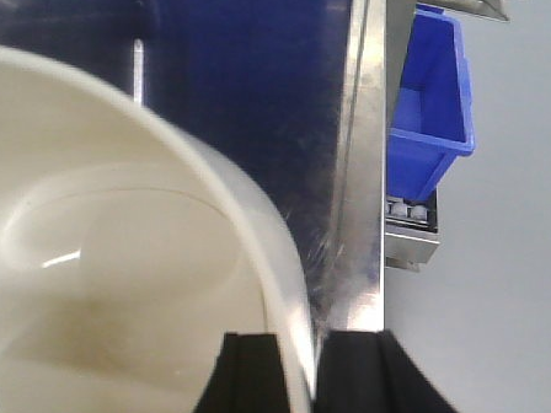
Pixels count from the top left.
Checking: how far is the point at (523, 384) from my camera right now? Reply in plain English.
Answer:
Roughly 109.6 cm from the viewpoint.
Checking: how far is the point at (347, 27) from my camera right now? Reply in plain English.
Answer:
Roughly 48.2 cm from the viewpoint.
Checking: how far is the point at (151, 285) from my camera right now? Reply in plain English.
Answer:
Roughly 18.3 cm from the viewpoint.
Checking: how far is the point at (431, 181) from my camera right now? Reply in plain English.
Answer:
Roughly 106.7 cm from the viewpoint.
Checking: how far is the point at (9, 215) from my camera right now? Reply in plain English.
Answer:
Roughly 17.9 cm from the viewpoint.
